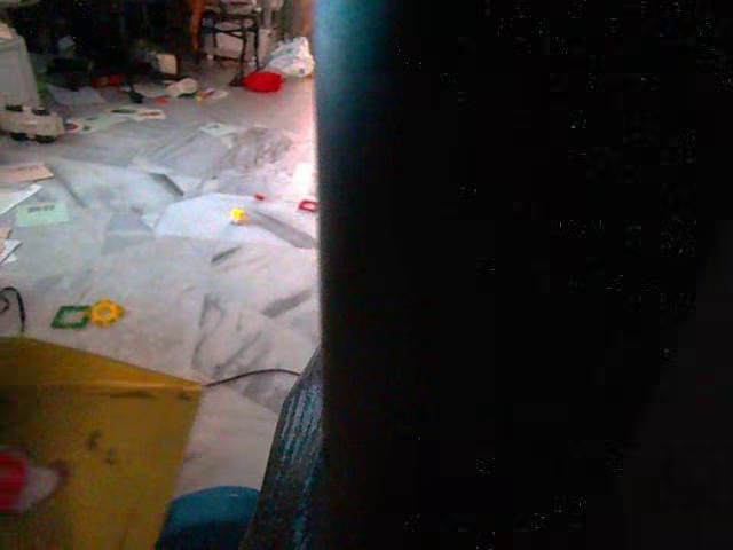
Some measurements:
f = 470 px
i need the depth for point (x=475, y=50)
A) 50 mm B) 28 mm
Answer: A)
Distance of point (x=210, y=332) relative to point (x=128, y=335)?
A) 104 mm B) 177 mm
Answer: B)
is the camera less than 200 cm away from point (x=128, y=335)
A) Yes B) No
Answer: A)
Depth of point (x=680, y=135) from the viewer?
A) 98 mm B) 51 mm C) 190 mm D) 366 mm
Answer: B)
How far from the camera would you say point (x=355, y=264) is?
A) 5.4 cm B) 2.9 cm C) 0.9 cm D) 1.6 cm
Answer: A)
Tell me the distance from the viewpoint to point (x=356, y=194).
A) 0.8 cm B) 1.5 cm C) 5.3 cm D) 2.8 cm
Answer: C)
